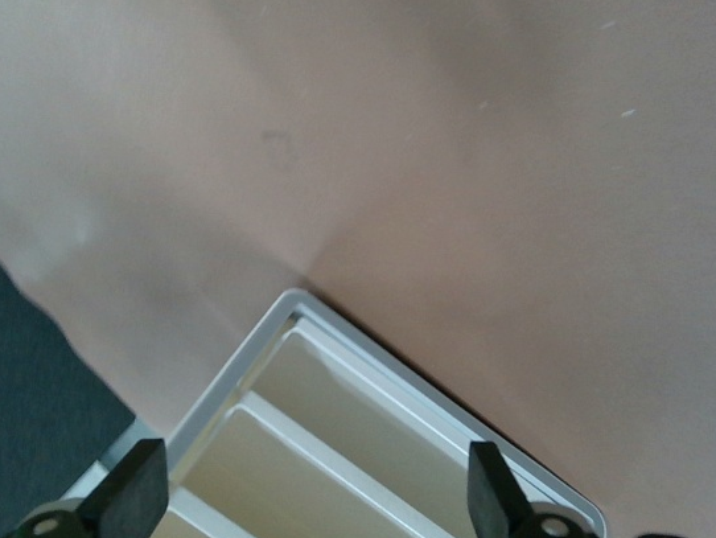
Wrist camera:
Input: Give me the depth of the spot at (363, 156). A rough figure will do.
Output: The camera is 28 cm from the spot at (363, 156).
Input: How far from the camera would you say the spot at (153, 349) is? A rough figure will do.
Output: It's roughly 55 cm from the lens.
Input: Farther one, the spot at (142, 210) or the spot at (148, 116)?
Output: The spot at (142, 210), by depth.
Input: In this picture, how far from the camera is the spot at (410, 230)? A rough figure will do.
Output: Depth: 30 cm.
